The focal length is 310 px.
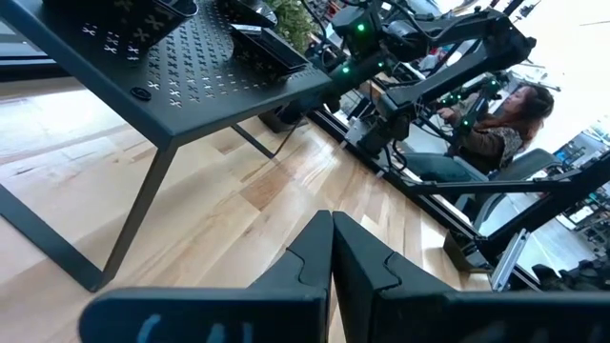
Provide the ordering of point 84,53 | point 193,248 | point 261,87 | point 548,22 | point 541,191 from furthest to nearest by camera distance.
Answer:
point 548,22 → point 541,191 → point 193,248 → point 261,87 → point 84,53

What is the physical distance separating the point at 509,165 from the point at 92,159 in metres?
2.227

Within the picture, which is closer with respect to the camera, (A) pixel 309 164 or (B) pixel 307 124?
(A) pixel 309 164

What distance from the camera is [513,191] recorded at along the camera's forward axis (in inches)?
25.99

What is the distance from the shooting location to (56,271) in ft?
0.695

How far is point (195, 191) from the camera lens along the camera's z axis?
34.6cm

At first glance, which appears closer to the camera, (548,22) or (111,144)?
(111,144)

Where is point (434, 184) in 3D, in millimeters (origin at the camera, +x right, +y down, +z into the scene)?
(296, 23, 721)

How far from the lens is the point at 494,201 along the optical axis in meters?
1.999

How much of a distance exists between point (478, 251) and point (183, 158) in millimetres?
614

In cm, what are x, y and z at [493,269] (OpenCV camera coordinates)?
(41.1, 21.0, 67.7)

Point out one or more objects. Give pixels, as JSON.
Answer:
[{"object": "person", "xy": [500, 129]}]

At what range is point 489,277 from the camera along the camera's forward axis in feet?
2.163

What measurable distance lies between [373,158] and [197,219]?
492 millimetres

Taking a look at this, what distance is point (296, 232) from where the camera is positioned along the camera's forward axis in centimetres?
39.7

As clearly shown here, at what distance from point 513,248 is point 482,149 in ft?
4.545

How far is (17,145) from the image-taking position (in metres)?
0.261

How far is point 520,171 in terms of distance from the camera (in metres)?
1.901
